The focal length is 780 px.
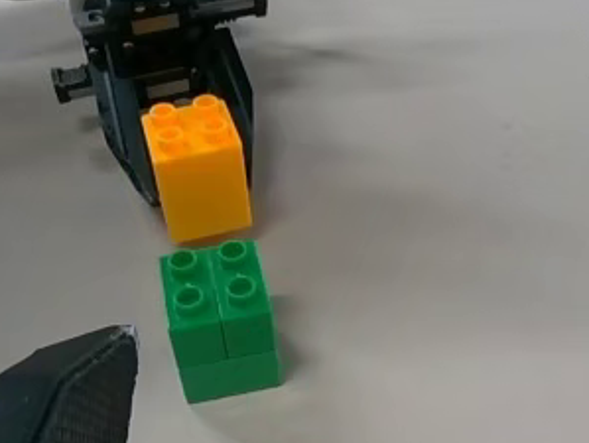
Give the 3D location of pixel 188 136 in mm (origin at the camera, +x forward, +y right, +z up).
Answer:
(271, -36, 29)

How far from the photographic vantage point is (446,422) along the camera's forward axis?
23.3 cm

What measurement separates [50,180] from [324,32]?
158 millimetres

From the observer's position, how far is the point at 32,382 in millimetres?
77

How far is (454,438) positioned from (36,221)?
18.3 cm

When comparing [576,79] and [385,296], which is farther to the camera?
[576,79]

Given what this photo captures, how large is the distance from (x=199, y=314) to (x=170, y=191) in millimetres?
68

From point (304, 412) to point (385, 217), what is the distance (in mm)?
92

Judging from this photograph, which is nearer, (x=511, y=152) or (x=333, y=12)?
(x=511, y=152)

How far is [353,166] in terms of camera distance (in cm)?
32.4

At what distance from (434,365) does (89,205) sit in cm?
15.4

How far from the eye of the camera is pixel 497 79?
0.365 m

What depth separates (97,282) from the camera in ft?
0.938

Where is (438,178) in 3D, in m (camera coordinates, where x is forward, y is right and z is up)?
(0.316, 0.058, 0.017)

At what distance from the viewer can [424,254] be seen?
11.23 inches

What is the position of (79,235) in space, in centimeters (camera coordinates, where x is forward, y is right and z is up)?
(30.5, -8.3, -0.6)

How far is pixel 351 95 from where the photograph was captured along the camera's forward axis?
362 millimetres

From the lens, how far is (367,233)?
295 mm

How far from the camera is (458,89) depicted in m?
0.361

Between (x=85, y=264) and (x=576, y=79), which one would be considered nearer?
(x=85, y=264)

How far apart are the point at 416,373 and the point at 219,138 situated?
4.00 inches
